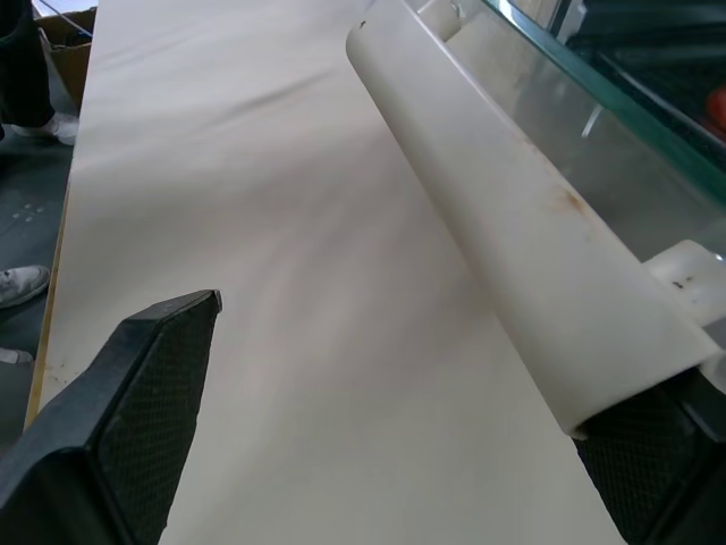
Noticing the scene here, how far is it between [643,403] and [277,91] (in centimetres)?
30.5

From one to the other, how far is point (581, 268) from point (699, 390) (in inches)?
0.89

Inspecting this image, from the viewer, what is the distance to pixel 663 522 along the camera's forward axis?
0.204 ft

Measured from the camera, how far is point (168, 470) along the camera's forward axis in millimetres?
72

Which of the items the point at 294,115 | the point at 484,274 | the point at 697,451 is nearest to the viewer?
the point at 697,451

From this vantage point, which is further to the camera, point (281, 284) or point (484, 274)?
point (281, 284)

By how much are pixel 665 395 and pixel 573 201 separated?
0.108ft

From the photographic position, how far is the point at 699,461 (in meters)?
0.057

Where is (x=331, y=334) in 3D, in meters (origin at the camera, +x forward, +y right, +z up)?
(0.186, -0.011, -0.026)

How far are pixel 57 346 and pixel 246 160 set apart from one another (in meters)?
0.139

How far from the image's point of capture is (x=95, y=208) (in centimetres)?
23.7

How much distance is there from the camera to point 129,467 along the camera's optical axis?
0.061 metres

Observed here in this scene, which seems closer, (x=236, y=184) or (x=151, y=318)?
(x=151, y=318)

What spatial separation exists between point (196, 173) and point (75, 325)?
0.351 ft

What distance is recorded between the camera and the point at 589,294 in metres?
0.069

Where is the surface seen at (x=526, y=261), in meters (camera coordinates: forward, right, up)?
(0.076, 0.029, 0.002)

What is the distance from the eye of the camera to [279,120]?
29.0 centimetres

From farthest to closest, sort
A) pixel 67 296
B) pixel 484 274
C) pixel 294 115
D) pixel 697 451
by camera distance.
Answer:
pixel 294 115 → pixel 67 296 → pixel 484 274 → pixel 697 451

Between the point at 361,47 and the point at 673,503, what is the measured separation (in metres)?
0.120

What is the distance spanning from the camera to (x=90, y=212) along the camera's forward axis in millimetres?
235

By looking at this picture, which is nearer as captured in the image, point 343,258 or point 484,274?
point 484,274

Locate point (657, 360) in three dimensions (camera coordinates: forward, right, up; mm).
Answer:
(63, 42, -12)

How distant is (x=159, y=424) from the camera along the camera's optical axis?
6.9cm
